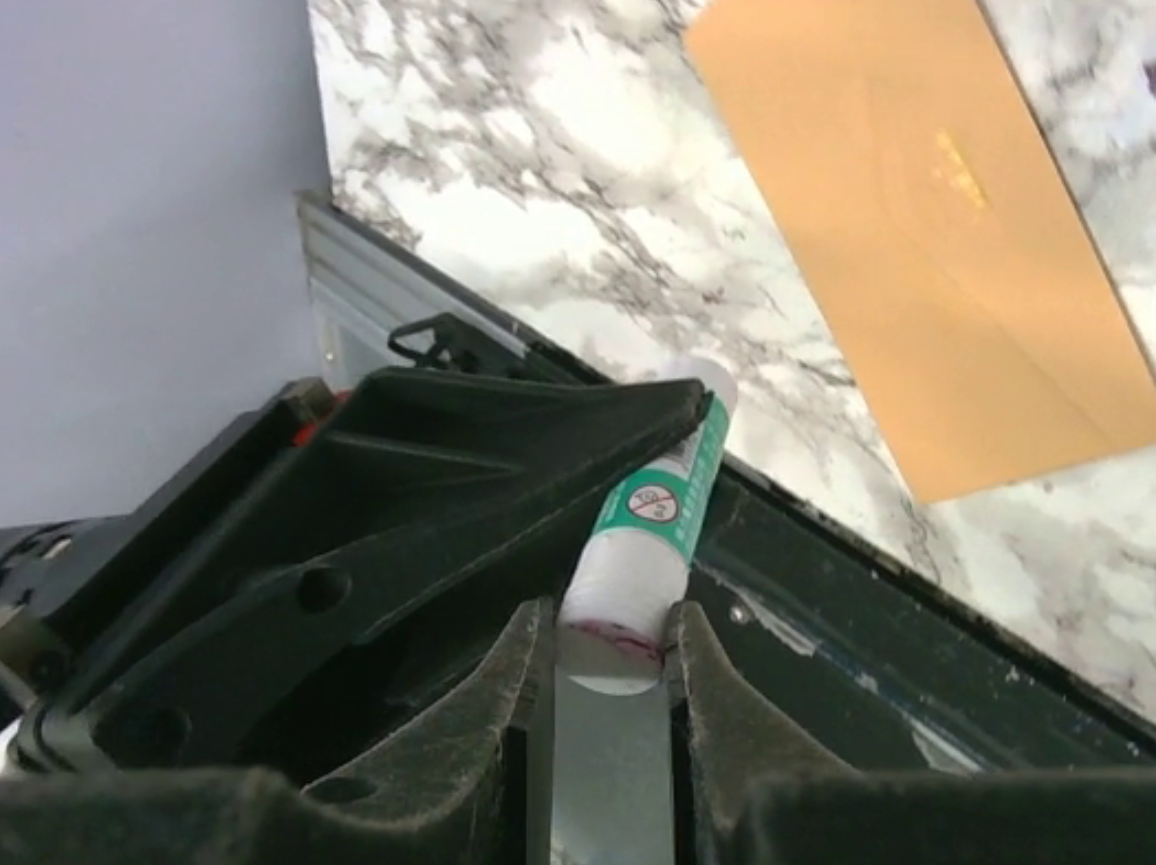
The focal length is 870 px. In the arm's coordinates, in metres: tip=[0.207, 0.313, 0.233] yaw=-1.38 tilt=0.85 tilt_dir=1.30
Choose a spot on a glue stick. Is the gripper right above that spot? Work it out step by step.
Glue stick: at (630, 582)
Going straight down, the gripper lands at: (624, 618)
Error right in the image ≈ 0.001 m
Error up in the image ≈ 0.008 m
Image right, in the arm's axes = (cos(yaw), sin(yaw)) = (cos(-1.38), sin(-1.38)) = (0.190, -0.982)
Image up, in the arm's axes = (-sin(yaw), cos(yaw)) = (0.982, 0.190)
Move = error right · image right + error up · image up = 0.001 · (0.190, -0.982) + 0.008 · (0.982, 0.190) = (0.008, 0.001) m
New position = tip + move = (0.207, 0.313) + (0.008, 0.001) = (0.215, 0.314) m
Distance to move = √(0.008² + 0.001²) = 0.008 m
Lined up (within 0.02 m)? 0.008 < 0.02, so yes
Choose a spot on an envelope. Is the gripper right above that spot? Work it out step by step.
Envelope: at (868, 102)
Going straight down, the gripper lands at: (624, 618)
Error right in the image ≈ -0.099 m (measured in the arm's xy plane; from this camera angle, the point appears right of the landing spot)
Error up in the image ≈ 0.061 m
Image right, in the arm's axes = (cos(yaw), sin(yaw)) = (cos(-1.38), sin(-1.38)) = (0.190, -0.982)
Image up, in the arm's axes = (-sin(yaw), cos(yaw)) = (0.982, 0.190)
Move = error right · image right + error up · image up = -0.099 · (0.190, -0.982) + 0.061 · (0.982, 0.190) = (0.041, 0.109) m
New position = tip + move = (0.207, 0.313) + (0.041, 0.109) = (0.248, 0.422) m
Distance to move = √(0.041² + 0.109²) = 0.116 m
Lined up (within 0.02 m)? 0.116 ≥ 0.02, so no
